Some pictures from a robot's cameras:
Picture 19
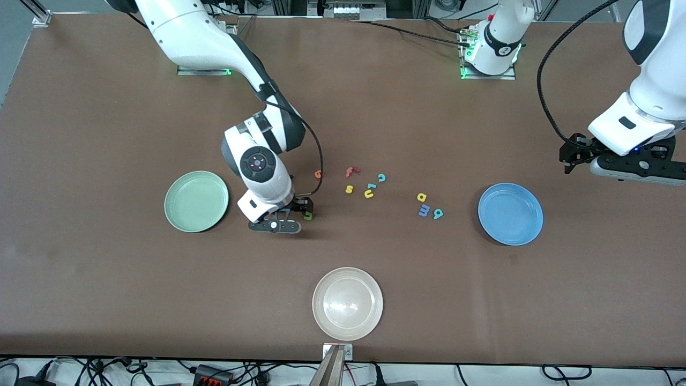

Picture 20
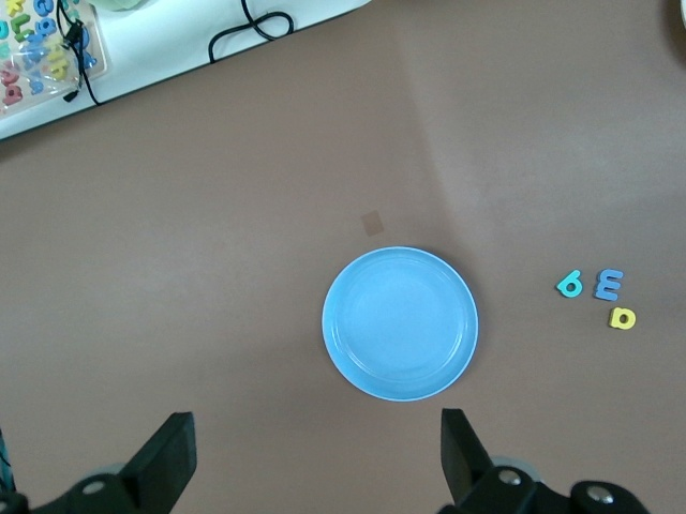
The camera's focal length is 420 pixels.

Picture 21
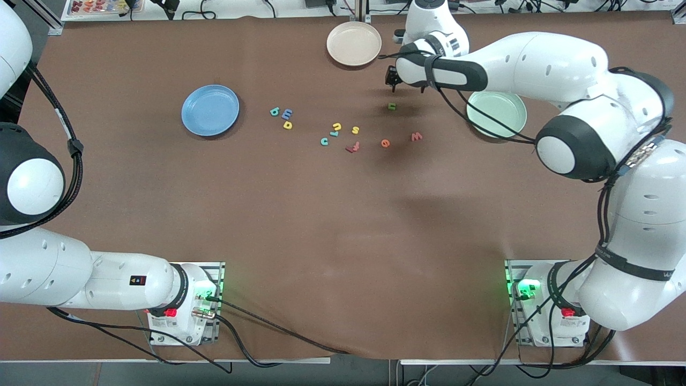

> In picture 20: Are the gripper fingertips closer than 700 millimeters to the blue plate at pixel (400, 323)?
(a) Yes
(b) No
a
